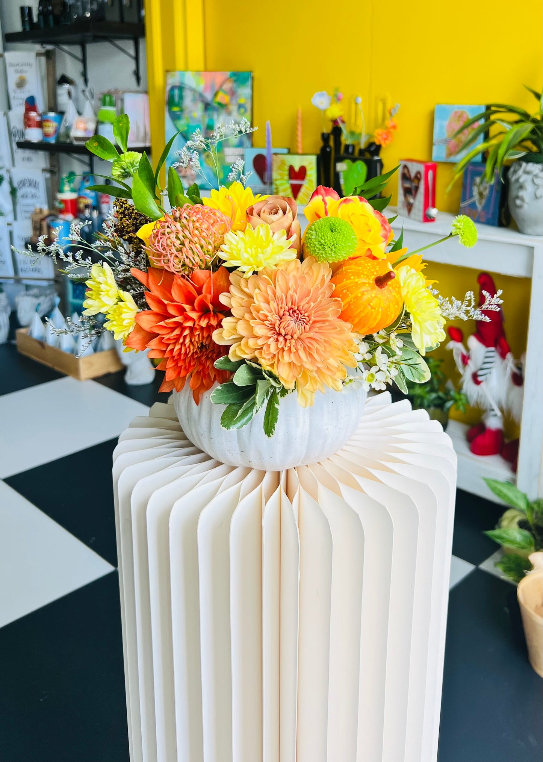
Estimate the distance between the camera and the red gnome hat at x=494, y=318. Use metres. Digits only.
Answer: 1.91
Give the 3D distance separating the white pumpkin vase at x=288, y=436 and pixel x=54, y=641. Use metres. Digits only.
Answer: 0.66
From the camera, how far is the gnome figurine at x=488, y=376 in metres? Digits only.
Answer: 1.89
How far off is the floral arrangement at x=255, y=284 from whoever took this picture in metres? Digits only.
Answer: 1.10
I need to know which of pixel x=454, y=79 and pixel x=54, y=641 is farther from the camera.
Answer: pixel x=454, y=79
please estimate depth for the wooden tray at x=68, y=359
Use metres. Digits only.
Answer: 2.48
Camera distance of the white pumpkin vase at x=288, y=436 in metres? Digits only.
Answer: 1.14
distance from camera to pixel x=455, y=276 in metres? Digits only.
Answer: 2.03
